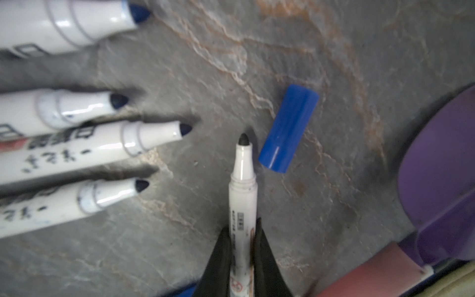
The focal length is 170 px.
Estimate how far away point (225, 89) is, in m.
0.071
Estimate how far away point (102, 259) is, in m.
0.087
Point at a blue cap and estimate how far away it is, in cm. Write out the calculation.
Pixel: (300, 99)
Endpoints: (273, 122), (302, 134)
Span in the image = √((302 − 273)² + (134 − 122)²) = 31 px
Actual span ≈ 1.3 cm
Depth = focal length × actual span ÷ span in the image = 170 × 1.3 ÷ 31 = 7.1 cm
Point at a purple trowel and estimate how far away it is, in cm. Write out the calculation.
Pixel: (436, 176)
Endpoints: (436, 113), (436, 262)
Span in the image = 262 − 113 = 149 px
Actual span ≈ 7.4 cm
Depth = focal length × actual span ÷ span in the image = 170 × 7.4 ÷ 149 = 8.4 cm
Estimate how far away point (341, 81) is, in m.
0.078
